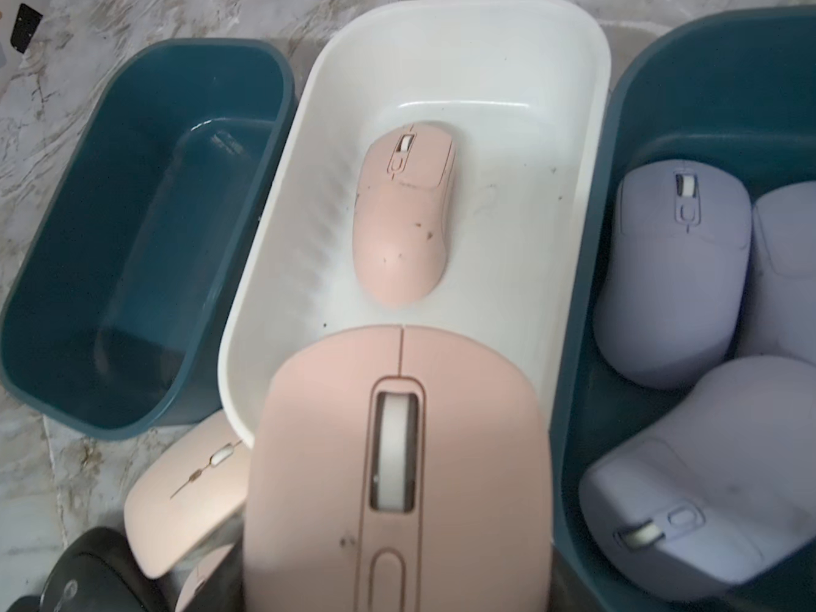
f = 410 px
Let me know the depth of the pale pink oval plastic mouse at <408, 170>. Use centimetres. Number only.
23.7
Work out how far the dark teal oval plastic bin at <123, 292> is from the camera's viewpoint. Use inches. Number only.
12.5
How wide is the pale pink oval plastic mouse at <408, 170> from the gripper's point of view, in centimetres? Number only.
5.3
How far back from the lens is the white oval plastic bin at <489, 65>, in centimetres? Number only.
24.0
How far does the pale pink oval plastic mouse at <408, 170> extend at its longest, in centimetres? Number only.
10.6
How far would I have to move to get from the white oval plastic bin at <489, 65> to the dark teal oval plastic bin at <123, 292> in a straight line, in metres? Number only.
0.301
